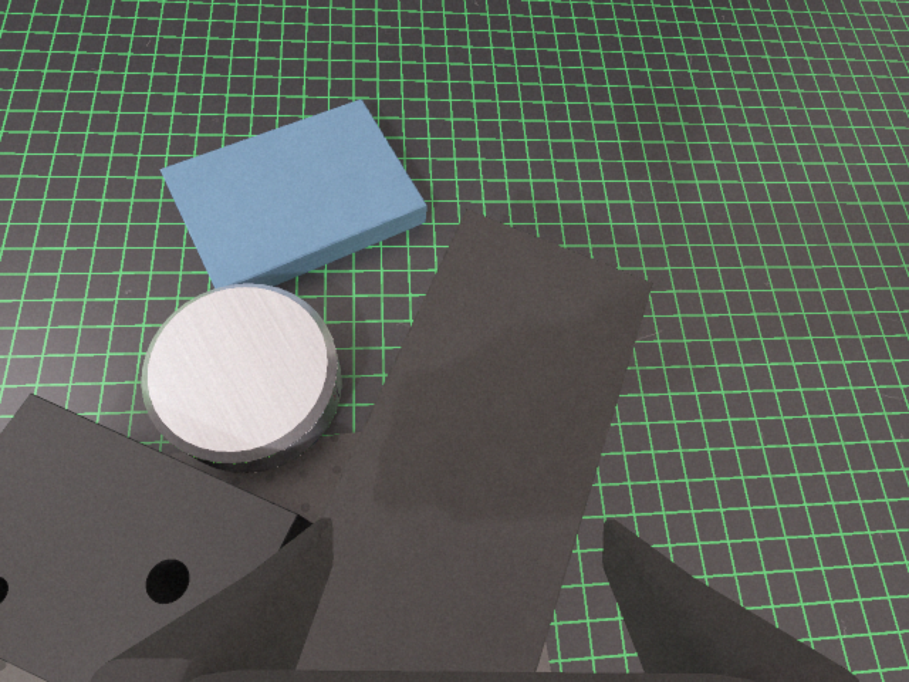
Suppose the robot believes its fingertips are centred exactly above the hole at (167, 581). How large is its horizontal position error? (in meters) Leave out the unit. 0.10
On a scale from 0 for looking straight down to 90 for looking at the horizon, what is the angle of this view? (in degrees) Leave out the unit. 22
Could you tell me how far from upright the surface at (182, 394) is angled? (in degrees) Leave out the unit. 90
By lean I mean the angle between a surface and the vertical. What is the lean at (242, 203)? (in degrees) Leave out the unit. 90
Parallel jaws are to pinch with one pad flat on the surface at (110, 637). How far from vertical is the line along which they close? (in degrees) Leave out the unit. 0
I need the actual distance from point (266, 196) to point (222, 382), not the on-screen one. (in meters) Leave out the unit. 0.11
